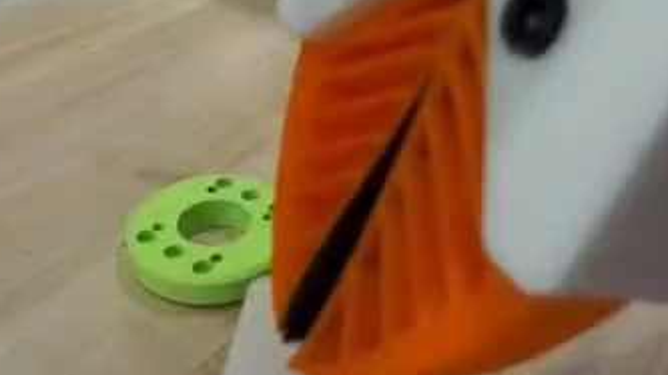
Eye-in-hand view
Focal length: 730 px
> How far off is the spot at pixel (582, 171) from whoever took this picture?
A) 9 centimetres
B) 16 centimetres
A) 9 centimetres
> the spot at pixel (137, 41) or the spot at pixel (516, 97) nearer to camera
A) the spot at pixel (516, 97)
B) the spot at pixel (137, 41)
A) the spot at pixel (516, 97)
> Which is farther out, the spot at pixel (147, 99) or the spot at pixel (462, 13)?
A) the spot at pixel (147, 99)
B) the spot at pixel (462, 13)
A) the spot at pixel (147, 99)
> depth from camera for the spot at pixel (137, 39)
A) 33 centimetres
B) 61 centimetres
B) 61 centimetres
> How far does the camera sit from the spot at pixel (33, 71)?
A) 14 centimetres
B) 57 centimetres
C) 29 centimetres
B) 57 centimetres
